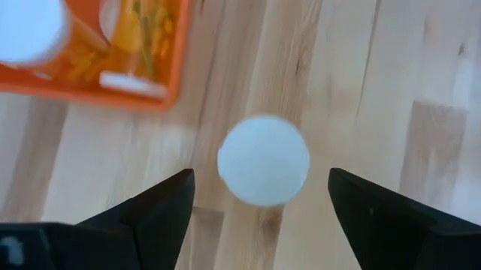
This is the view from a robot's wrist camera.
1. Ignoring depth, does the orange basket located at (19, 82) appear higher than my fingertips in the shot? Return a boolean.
True
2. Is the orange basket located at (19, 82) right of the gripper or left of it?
left
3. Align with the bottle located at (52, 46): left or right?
left
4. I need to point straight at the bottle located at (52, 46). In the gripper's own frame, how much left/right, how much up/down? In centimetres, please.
left by 10.2, up by 5.7
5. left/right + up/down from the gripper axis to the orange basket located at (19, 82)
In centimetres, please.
left by 12.6, up by 3.9
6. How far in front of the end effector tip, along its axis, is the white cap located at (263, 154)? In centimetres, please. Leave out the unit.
1.3
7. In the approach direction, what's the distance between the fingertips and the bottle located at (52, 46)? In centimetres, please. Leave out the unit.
2.8
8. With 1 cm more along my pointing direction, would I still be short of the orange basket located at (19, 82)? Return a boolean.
True
